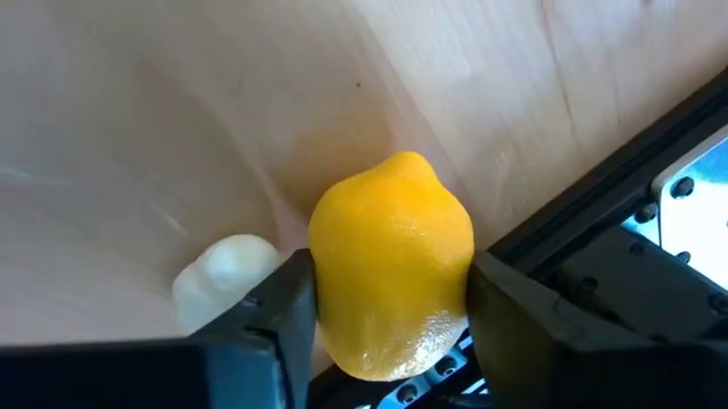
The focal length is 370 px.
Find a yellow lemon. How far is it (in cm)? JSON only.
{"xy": [393, 285], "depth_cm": 9.2}
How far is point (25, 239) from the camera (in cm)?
9.8
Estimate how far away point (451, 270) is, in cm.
9.4
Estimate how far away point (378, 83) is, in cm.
10.3
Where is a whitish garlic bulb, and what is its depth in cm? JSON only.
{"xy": [229, 278], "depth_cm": 10.5}
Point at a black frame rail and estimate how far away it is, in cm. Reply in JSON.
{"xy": [614, 216], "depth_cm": 14.2}
